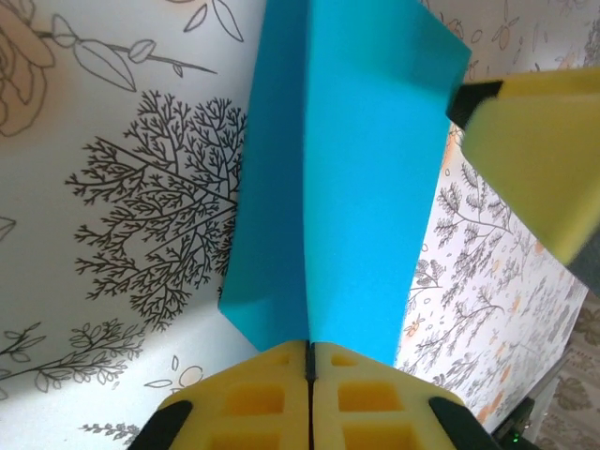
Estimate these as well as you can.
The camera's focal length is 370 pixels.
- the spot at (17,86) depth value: 2.5 inches.
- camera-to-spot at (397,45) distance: 4.5 inches.
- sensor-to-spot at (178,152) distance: 3.3 inches.
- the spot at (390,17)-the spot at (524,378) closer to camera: The spot at (390,17).
